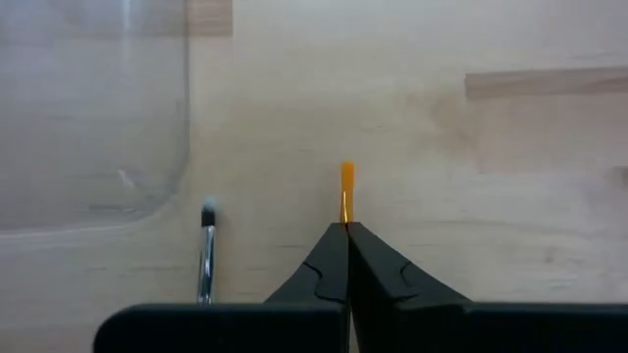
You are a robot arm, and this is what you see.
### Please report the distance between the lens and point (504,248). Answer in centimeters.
12.1 cm

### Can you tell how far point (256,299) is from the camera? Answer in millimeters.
115 mm

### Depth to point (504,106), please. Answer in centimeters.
13.0 cm

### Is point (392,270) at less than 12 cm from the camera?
Yes

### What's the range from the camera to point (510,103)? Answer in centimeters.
13.0 cm

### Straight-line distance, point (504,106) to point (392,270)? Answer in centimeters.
9.8 cm

